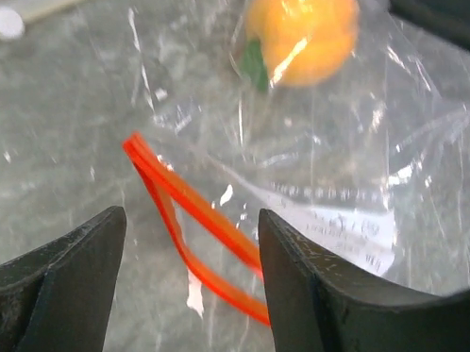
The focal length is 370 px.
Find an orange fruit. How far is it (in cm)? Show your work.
Position in the image: (302, 19)
Opposite edges: (245, 29), (357, 29)
Apparent span = 357 - 245 = 112 px
Physical span ≈ 7.8 cm
Distance from the camera = focal length · physical span / apparent span = 370 · 7.8 / 112 = 25.8 cm
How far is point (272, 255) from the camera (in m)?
0.126
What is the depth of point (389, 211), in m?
0.348
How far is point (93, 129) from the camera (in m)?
0.230
